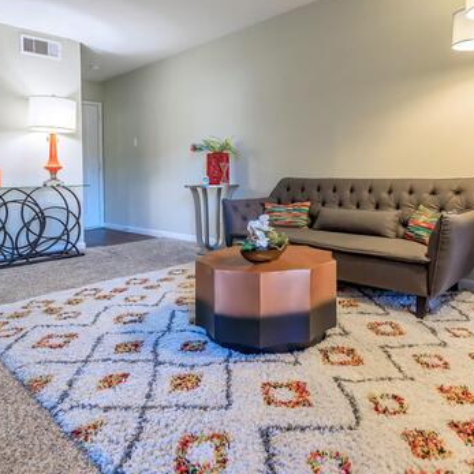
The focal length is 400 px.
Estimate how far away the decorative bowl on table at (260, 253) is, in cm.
205.6
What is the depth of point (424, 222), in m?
2.87
